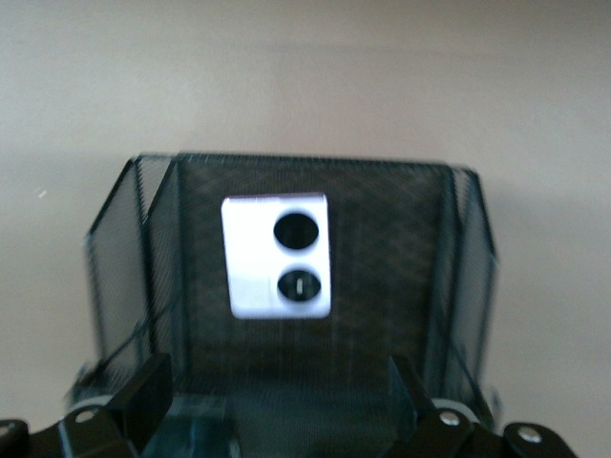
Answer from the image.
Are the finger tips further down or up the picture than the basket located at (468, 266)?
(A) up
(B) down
(B) down
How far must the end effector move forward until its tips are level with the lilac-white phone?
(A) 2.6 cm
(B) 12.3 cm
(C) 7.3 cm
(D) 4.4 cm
(B) 12.3 cm
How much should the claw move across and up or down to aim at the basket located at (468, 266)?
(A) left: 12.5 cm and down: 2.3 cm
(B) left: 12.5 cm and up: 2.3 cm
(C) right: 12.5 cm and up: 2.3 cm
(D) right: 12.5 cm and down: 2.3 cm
(C) right: 12.5 cm and up: 2.3 cm
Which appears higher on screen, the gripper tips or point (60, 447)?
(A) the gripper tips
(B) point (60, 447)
(A) the gripper tips
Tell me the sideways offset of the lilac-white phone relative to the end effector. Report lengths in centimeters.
Left: 1.1 cm.
